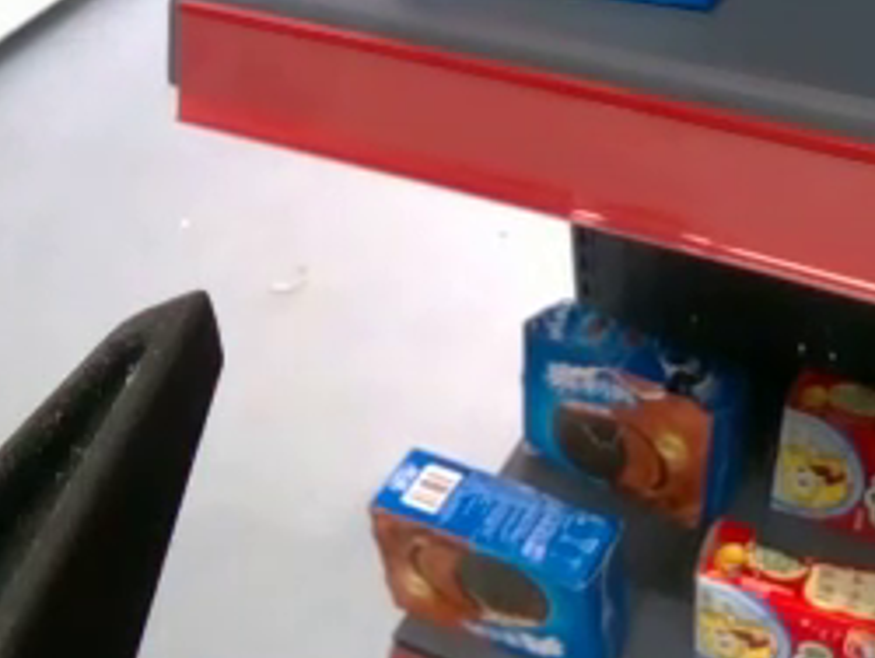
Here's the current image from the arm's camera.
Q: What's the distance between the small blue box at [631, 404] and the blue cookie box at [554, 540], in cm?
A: 11.4 centimetres
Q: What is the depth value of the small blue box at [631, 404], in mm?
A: 662 millimetres
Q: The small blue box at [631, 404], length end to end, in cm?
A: 13.7 centimetres
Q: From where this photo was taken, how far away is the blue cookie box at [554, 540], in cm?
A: 58.2 centimetres
